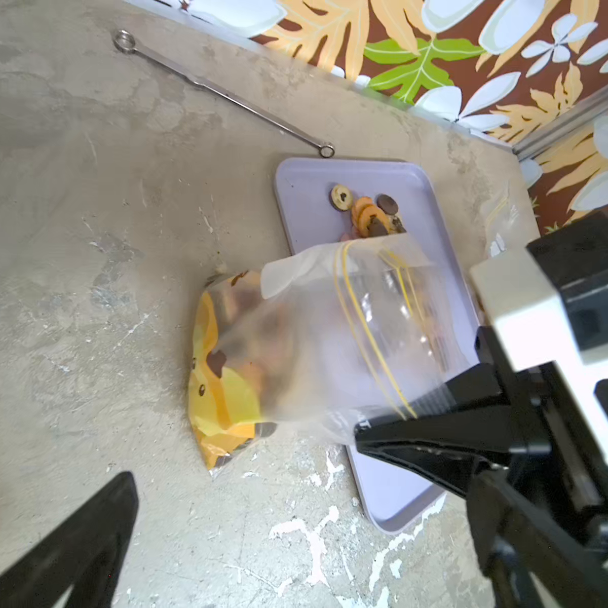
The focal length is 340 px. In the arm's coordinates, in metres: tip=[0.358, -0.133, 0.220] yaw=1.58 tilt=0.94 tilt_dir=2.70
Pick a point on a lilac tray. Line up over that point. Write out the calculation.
Lilac tray: at (397, 492)
Spot straight below the gripper: (170, 454)
Gap right in the image ≈ 0.232 m
Gap up in the image ≈ -0.044 m
Image right, in the arm's axes = (cos(yaw), sin(yaw)) = (cos(1.58), sin(1.58)) = (-0.009, 1.000)
Image up, in the arm's axes = (-sin(yaw), cos(yaw)) = (-1.000, -0.009)
Move = gap right × image right + gap up × image up = 0.232 × (-0.009, 1.000) + (-0.044) × (-1.000, -0.009) = (0.042, 0.232) m
New position = tip + move = (0.358, -0.133) + (0.042, 0.232) = (0.400, 0.099) m
Distance to move = √(0.042² + 0.232²) = 0.236 m
Lined up before the move (within 0.02 m)? 0.236 ≥ 0.02, so no
